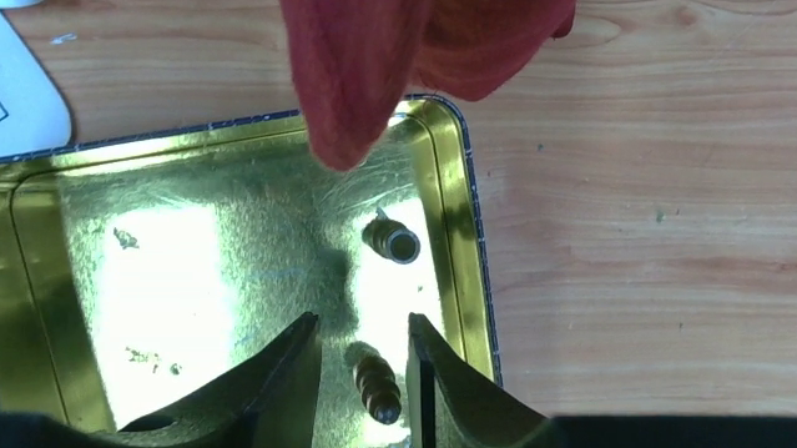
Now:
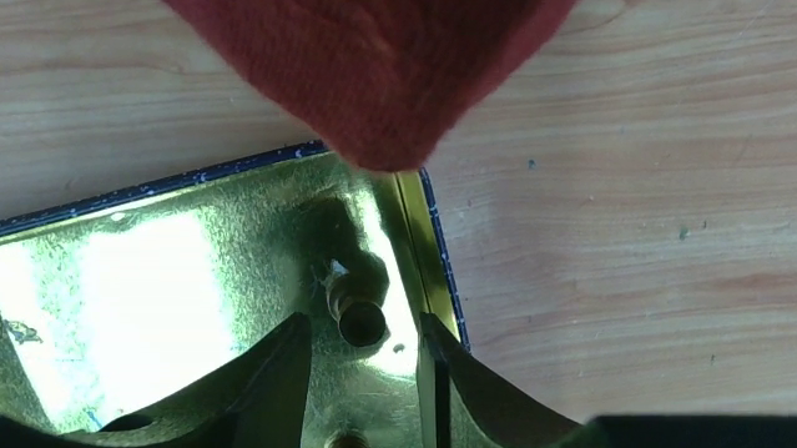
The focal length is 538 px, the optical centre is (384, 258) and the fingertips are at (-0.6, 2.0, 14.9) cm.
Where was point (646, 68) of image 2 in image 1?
[636, 80]
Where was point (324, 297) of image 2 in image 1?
[367, 238]
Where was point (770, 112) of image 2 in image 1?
[733, 125]
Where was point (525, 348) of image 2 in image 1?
[526, 299]
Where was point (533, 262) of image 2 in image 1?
[536, 228]
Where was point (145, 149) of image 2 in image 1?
[238, 104]
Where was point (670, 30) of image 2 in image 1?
[656, 53]
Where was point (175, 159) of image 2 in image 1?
[260, 114]
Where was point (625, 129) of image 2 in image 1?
[616, 127]
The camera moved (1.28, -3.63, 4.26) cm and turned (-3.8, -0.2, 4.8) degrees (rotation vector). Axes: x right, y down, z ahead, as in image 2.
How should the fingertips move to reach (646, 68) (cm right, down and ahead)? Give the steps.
In image 1: (636, 80)
Lens distortion: small
Corrected for the turn = (636, 80) rotated by (3.8, 0.2, -4.8) degrees = (627, 18)
Shift in y = 18 - 68 = -50 px
Pixels from centre = 18 - 258 = -240 px
Depth = (focal length · move down - pixels from centre · move ahead) / shift = (538 · (-3.63) - (-240) · 4.26) / (-50) = (-1952.94 - (-1022.4)) / (-50) = -930.54 / (-50) = 18.6 cm
Right of the camera ≈ 9.2 cm
Down from the camera ≈ -6.7 cm
Offset = (right, down, depth) - fingertips = (9.2, -6.7, 18.6) - (-0.6, 2.0, 14.9) = (9.8, -8.7, 3.7) cm
Would the fingertips close on that exact spot? no
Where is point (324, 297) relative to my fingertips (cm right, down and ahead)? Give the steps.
In image 1: (367, 238)
Lens distortion: small
Corrected for the turn = (367, 238) rotated by (3.8, 0.2, -4.8) degrees = (366, 204)
Shift in y = 204 - 297 = -93 px
Pixels from centre = 204 - 258 = -54 px
Depth = (focal length · move down - pixels from centre · move ahead) / shift = (538 · (-3.63) - (-54) · 4.26) / (-93) = (-1952.94 - (-230.04)) / (-93) = -1722.9 / (-93) = 18.5 cm
Right of the camera = (x - centre x) · depth / focal length = (324 - 384) · 18.5 / 538 = -2.1 cm
Down from the camera = (y - centre y) · depth / focal length = (297 - 258) · 18.5 / 538 = 1.3 cm
Offset = (right, down, depth) - fingertips = (-2.1, 1.3, 18.5) - (-0.6, 2.0, 14.9) = (-1.5, -0.7, 3.6) cm
Would the fingertips close on that exact spot? no
